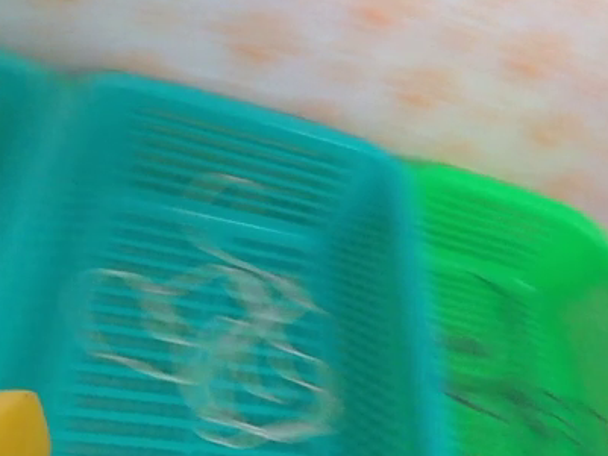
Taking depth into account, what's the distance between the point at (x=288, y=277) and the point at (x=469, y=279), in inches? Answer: 7.9
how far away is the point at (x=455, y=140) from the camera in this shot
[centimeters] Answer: 53.7
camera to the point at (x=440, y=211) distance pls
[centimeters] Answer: 56.1
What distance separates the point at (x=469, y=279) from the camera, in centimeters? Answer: 60.1
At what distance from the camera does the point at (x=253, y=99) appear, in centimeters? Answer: 48.0
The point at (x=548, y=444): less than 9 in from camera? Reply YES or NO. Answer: NO
